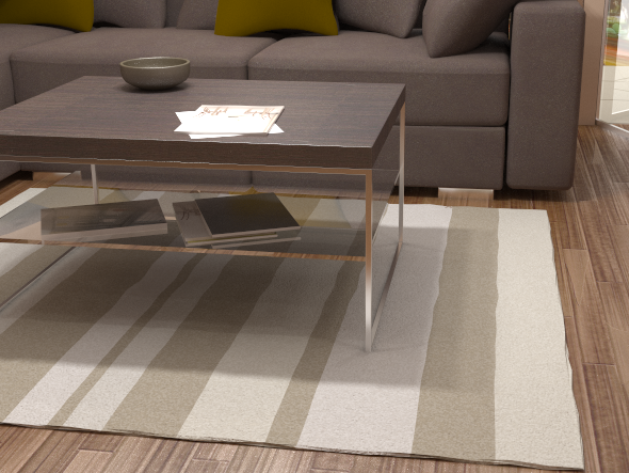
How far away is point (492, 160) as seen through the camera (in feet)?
12.0

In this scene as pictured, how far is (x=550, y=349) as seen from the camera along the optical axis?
247 centimetres

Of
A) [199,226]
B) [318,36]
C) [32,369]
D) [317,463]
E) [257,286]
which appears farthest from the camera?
[318,36]

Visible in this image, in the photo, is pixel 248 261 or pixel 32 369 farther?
pixel 248 261

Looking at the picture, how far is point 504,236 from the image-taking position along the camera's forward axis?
3.31 metres

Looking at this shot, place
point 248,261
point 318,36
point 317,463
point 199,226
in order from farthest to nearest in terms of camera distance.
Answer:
point 318,36 > point 248,261 > point 199,226 > point 317,463

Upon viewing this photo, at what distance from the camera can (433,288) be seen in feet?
9.41

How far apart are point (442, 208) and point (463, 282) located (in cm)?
78

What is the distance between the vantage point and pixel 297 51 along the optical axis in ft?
12.4

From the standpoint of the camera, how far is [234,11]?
415 cm

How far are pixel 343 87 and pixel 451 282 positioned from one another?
715 mm

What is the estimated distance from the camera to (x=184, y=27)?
445cm

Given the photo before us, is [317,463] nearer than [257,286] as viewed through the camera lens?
Yes

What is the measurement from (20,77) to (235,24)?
0.93 m

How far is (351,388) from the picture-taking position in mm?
2293

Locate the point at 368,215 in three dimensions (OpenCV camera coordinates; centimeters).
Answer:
(13, -5, 235)

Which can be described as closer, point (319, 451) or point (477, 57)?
point (319, 451)

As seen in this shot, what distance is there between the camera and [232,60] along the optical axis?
3726 millimetres

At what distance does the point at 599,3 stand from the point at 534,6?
148 centimetres

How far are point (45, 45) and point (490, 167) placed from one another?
193 cm

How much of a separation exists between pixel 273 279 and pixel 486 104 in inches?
46.7

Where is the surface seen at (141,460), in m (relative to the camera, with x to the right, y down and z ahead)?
(-0.37, 0.48, 2.04)

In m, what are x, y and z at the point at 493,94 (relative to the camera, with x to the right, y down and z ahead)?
(0.68, -0.54, 3.57)
